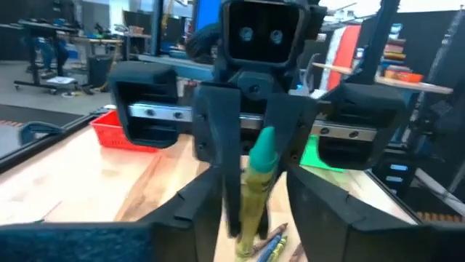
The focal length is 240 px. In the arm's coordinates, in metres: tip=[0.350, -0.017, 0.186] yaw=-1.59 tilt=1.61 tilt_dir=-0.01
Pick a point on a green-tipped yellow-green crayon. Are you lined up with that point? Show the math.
Green-tipped yellow-green crayon: pixel (257, 175)
Spot straight below the gripper: (256, 174)
Error right in the image ≈ 0.000 m
Error up in the image ≈ -0.002 m
Image right, in the arm's axes = (cos(yaw), sin(yaw)) = (cos(-1.59), sin(-1.59)) = (-0.019, -1.000)
Image up, in the arm's axes = (-sin(yaw), cos(yaw)) = (1.000, -0.019)
Move = error right · image right + error up · image up = 0.000 · (-0.019, -1.000) + (-0.002) · (1.000, -0.019) = (-0.002, 0.000) m
Target = tip + move = (0.350, -0.017) + (-0.002, 0.000) = (0.348, -0.017) m
Length of the move = √((-0.002)² + 0.000²) = 0.002 m
Lined up (within 0.02 m)? 0.002 < 0.02, so yes
